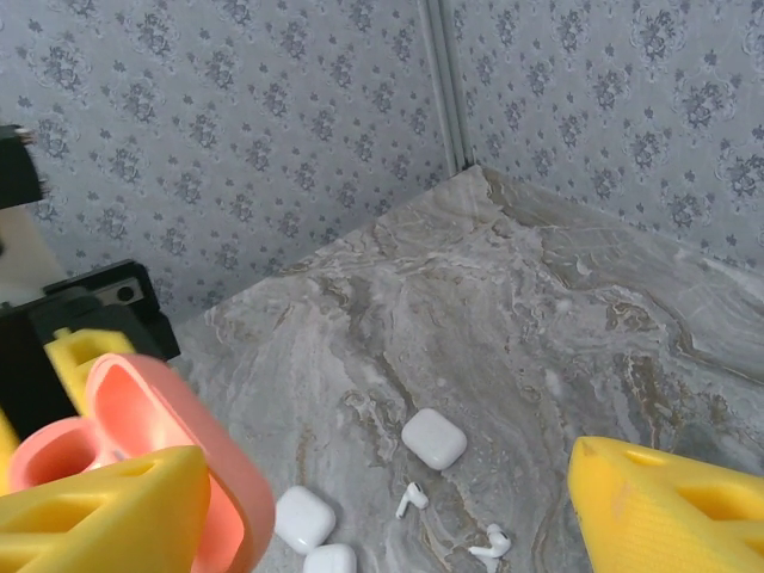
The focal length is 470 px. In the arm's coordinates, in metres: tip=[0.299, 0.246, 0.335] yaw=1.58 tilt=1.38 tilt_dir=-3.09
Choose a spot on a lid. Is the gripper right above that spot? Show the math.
Lid: at (145, 408)
Spot straight below the gripper: below the image
Error right in the image ~ -0.056 m
Error up in the image ~ 0.016 m
Image right, in the arm's axes = (cos(yaw), sin(yaw)) = (cos(1.58), sin(1.58)) = (-0.009, 1.000)
Image up, in the arm's axes = (-sin(yaw), cos(yaw)) = (-1.000, -0.009)
Move = error right * image right + error up * image up = -0.056 * (-0.009, 1.000) + 0.016 * (-1.000, -0.009) = (-0.015, -0.056) m
Goal = tip + move = (0.299, 0.246) + (-0.015, -0.056) = (0.284, 0.190) m
Distance to move = sqrt((-0.015)**2 + (-0.056)**2) = 0.058 m
Lined up (within 0.02 m)? 0.058 >= 0.02, so no
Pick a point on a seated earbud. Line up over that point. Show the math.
Seated earbud: at (414, 496)
Spot straight below the gripper: below the image
Error right in the image ~ -0.045 m
Error up in the image ~ 0.158 m
Image right, in the arm's axes = (cos(yaw), sin(yaw)) = (cos(1.58), sin(1.58)) = (-0.009, 1.000)
Image up, in the arm's axes = (-sin(yaw), cos(yaw)) = (-1.000, -0.009)
Move = error right * image right + error up * image up = -0.045 * (-0.009, 1.000) + 0.158 * (-1.000, -0.009) = (-0.158, -0.046) m
Goal = tip + move = (0.299, 0.246) + (-0.158, -0.046) = (0.141, 0.200) m
Distance to move = sqrt((-0.158)**2 + (-0.046)**2) = 0.165 m
Already lined up (within 0.02 m)? 0.165 >= 0.02, so no
